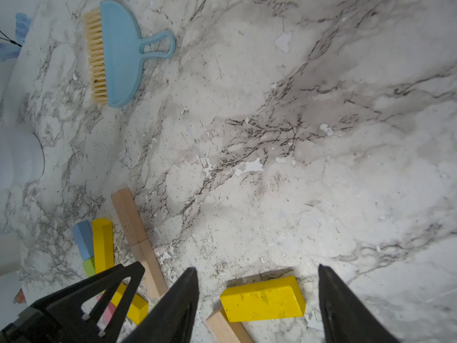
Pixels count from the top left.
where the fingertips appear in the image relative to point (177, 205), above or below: below
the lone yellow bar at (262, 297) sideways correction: right: 0.9 cm
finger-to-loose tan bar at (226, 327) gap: 17.3 cm
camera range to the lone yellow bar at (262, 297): 19.3 cm
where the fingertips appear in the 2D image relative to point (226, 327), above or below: above
